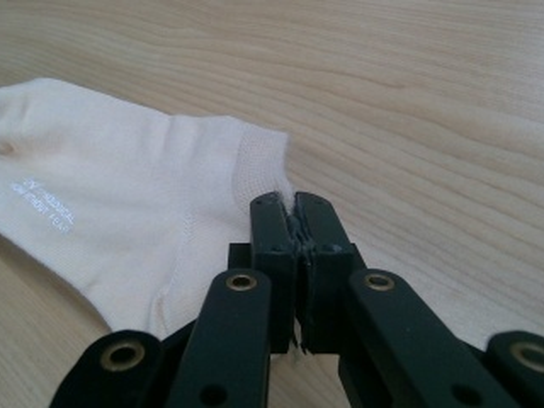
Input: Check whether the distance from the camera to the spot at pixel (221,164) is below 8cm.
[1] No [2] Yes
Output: [1]
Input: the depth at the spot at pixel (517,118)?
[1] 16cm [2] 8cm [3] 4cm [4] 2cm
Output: [1]
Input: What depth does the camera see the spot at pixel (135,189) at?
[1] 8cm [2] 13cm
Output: [2]
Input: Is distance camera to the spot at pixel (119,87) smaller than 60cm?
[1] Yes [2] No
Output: [1]
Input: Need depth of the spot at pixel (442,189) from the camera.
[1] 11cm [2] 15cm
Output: [2]
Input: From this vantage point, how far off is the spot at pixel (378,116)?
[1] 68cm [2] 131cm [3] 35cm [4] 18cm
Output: [4]
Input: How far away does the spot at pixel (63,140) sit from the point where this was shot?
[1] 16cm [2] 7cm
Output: [1]
